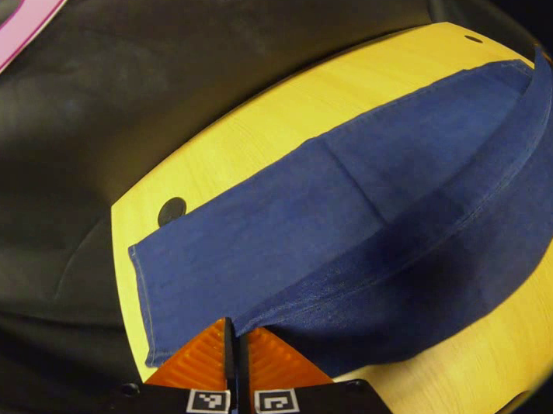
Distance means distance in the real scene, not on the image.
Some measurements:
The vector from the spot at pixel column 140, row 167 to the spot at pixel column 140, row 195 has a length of 6.6 centimetres.
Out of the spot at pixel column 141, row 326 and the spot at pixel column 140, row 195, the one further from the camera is the spot at pixel column 140, row 195.
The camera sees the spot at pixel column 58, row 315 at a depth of 42.5 centimetres.
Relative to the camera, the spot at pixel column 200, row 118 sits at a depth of 41.7 centimetres.
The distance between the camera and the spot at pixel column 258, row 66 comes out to 37.8 centimetres.
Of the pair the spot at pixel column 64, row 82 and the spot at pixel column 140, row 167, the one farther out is the spot at pixel column 140, row 167.
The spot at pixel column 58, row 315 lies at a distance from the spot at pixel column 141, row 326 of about 45.0 centimetres.
